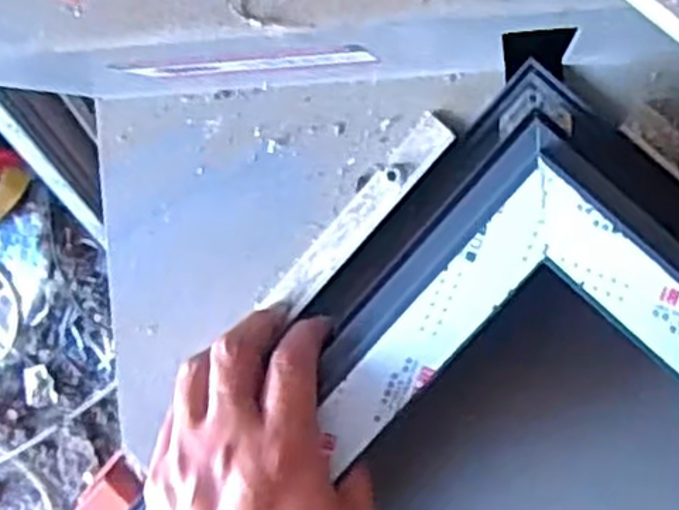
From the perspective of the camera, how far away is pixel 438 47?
19.82 inches

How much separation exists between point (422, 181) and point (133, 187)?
17.0 centimetres

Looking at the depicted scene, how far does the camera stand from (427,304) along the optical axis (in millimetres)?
453

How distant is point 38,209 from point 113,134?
2.839 feet

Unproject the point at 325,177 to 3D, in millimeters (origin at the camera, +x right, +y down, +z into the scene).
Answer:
(-8, -44, 522)

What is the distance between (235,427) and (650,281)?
0.208 m

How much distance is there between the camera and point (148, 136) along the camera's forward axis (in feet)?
1.768

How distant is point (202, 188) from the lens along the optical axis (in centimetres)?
53.8

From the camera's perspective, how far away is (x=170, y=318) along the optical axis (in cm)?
55.5

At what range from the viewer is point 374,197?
0.513 metres

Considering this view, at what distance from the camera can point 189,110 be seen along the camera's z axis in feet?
1.748

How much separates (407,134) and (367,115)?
25 millimetres

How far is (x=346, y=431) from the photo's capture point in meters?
0.469

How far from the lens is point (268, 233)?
53.2cm

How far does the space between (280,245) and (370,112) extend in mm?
91

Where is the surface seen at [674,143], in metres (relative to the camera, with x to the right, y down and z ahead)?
(0.174, -0.058, 0.480)

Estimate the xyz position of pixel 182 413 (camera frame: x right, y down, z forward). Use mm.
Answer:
(-78, 78, 473)

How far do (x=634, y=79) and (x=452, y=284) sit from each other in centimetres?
14.7
